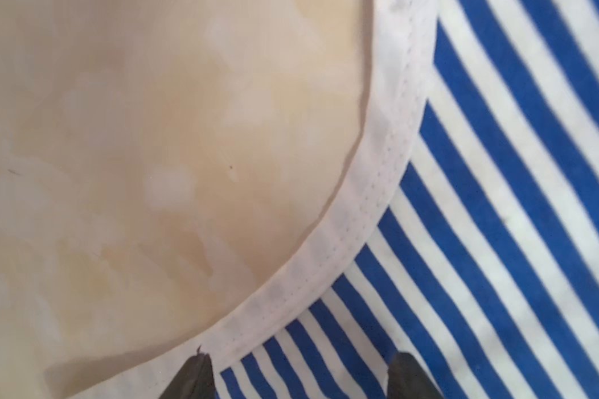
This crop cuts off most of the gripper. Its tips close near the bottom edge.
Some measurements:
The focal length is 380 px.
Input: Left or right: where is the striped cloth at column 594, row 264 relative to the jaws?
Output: Right
